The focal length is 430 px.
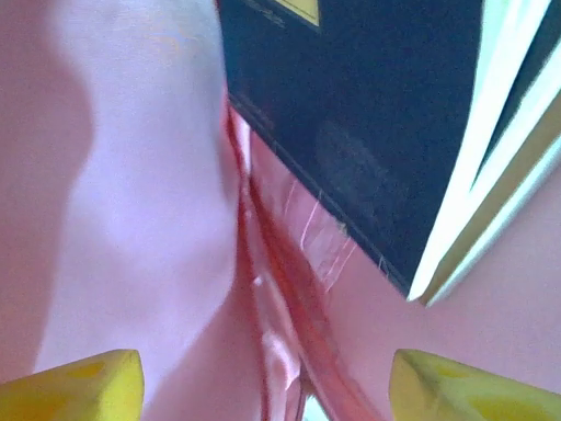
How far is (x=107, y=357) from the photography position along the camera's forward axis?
0.083 meters

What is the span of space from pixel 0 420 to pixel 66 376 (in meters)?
0.012

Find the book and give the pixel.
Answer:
[351, 97]

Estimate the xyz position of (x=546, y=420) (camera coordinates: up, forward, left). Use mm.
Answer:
(-32, 66, -40)

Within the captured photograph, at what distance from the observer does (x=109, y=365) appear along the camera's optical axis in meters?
0.079

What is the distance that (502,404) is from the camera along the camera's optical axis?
0.234ft

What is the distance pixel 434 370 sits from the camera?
0.260ft

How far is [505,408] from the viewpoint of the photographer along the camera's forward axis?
71mm

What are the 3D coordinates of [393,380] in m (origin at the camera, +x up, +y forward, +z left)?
(-0.036, 0.092, -0.024)

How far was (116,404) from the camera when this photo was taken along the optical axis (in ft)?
0.252

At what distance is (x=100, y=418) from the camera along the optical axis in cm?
7.0

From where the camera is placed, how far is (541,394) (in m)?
0.071
